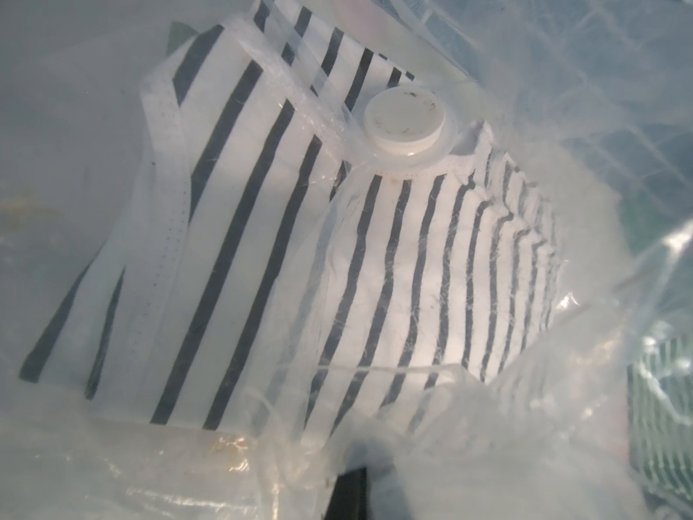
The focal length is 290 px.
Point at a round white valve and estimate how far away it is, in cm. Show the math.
Pixel: (405, 112)
Opposite edges: (363, 120), (445, 120)
Apparent size = 445 - 363 = 82 px
True size ≈ 4.7 cm
Depth = focal length × true size / apparent size = 290 × 4.7 / 82 = 16.6 cm
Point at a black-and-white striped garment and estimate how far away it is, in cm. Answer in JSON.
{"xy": [416, 268], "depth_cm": 16.7}
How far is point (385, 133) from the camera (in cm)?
15.7
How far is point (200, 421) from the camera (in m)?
0.13
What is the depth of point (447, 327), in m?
0.17
